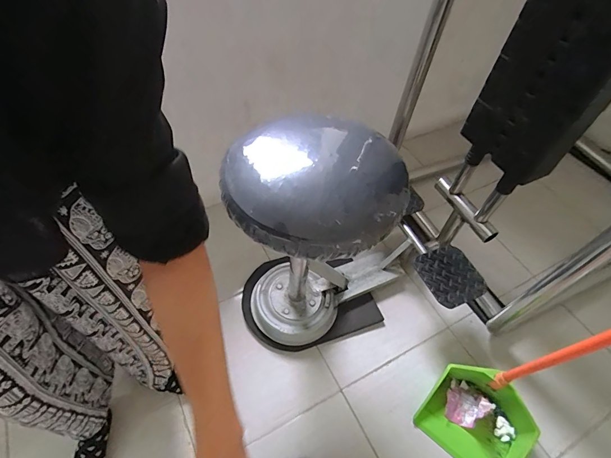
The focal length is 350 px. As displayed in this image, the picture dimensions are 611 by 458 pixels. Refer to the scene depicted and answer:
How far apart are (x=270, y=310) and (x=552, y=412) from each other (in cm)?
80.5

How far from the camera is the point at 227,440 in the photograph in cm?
30.0

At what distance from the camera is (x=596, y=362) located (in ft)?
3.171

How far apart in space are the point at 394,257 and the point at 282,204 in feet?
2.132

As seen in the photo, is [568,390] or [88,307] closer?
[88,307]

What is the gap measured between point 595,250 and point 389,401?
0.609 meters

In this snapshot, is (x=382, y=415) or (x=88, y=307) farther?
(x=382, y=415)

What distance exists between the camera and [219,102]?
107.1 cm

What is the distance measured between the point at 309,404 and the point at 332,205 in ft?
2.101

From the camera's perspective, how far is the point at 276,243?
0.548 meters

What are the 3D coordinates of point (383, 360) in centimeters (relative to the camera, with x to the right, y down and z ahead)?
(22.7, 38.2, 100.6)

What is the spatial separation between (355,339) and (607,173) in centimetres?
125.6

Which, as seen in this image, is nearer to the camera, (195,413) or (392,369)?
(195,413)

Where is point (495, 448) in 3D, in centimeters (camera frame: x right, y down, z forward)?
(48.2, 55.9, 88.2)

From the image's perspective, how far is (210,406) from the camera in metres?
0.302

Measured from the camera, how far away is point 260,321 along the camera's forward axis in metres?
1.025

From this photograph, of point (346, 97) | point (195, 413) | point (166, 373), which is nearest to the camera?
point (195, 413)

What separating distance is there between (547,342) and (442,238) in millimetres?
418

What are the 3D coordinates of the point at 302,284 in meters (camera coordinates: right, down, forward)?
(-0.007, 0.160, 0.990)

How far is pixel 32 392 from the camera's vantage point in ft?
1.795

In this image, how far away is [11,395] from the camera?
0.517 metres

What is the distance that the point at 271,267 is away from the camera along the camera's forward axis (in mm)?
1088

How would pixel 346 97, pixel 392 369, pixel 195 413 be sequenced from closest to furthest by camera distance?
1. pixel 195 413
2. pixel 392 369
3. pixel 346 97
